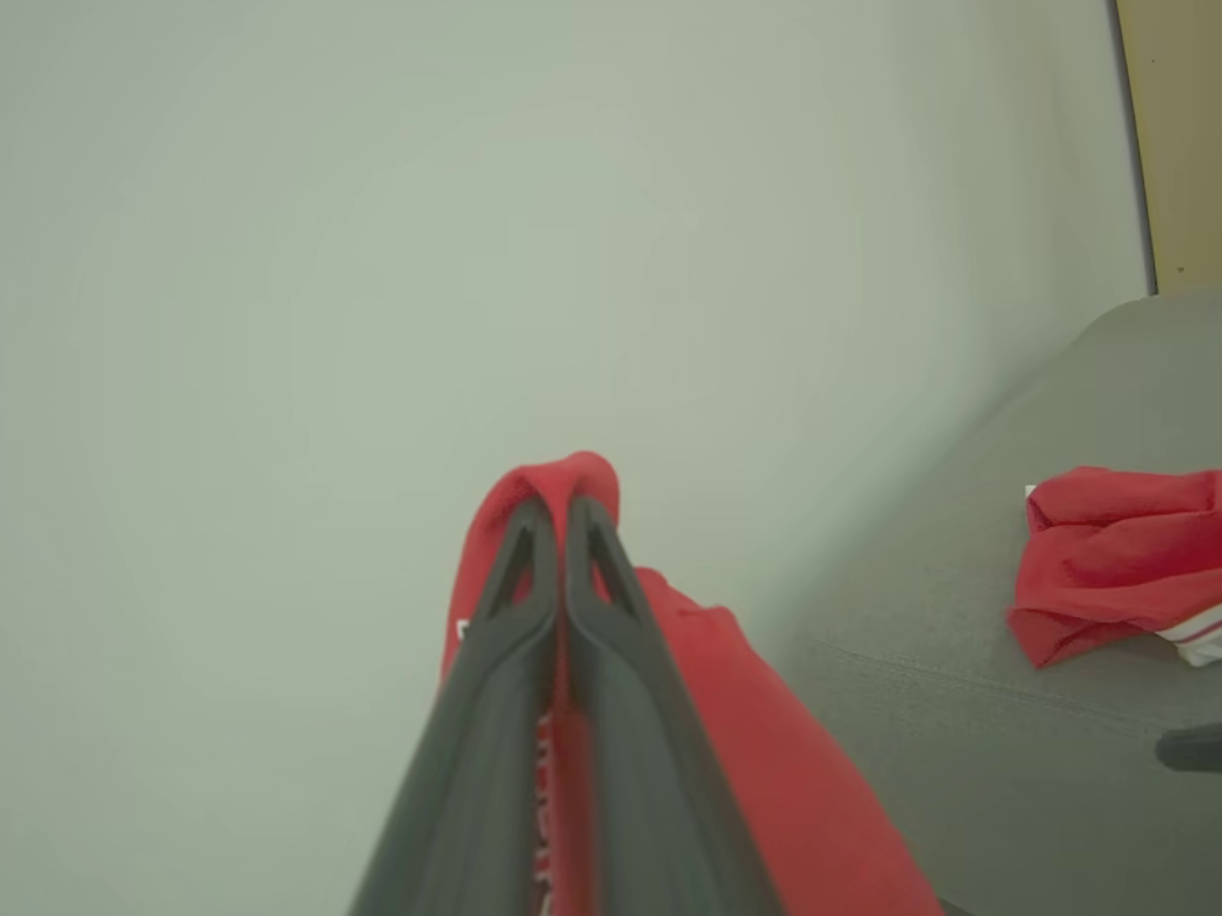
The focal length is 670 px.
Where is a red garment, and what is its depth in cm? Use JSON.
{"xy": [1176, 556], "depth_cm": 39.5}
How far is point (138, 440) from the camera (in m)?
0.410
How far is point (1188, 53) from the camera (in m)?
1.187
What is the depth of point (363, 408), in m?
0.492
